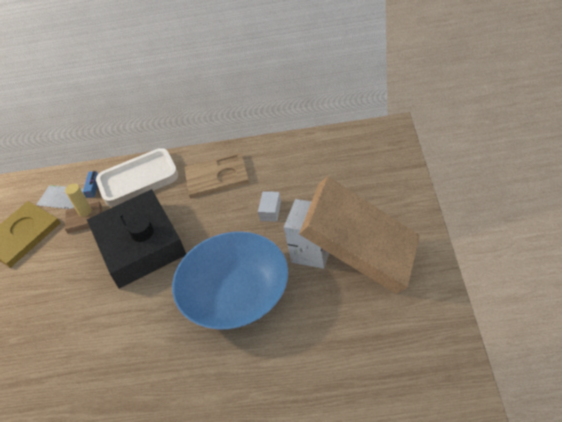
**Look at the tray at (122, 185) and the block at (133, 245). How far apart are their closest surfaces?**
About 4 cm

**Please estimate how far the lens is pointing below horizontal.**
About 48 degrees

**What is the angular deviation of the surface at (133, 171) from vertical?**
About 90 degrees

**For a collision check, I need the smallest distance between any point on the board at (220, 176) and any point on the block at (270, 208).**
About 6 cm

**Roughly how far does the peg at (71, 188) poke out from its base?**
About 6 cm

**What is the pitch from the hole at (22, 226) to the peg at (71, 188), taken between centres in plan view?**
About 12 cm

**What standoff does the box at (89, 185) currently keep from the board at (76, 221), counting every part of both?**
About 3 cm

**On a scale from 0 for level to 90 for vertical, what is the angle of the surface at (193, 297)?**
About 38 degrees

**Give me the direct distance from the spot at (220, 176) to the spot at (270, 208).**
About 15 cm

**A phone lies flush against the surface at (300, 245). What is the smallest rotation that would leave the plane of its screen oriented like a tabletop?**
About 90 degrees

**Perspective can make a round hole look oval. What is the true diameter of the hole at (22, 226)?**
About 5 cm

